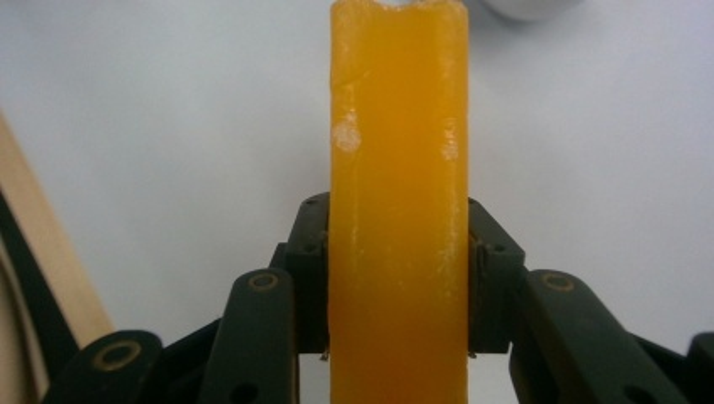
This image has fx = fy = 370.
Prompt: What's the depth to point (352,248) (centimetres)? No need to be exact. Tell me briefly.
Response: Maybe 8 cm.

Prompt: Tell me which of the orange block at (399,209) and point (553,58) is more distant from the lens. Tell me briefly.
Response: The more distant is point (553,58).

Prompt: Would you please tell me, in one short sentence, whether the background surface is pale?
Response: Yes, the background surface is pale.

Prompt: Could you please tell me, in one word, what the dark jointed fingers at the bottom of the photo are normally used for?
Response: Gripping

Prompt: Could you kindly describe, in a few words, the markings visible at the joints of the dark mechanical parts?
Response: Small brownish-gold rings

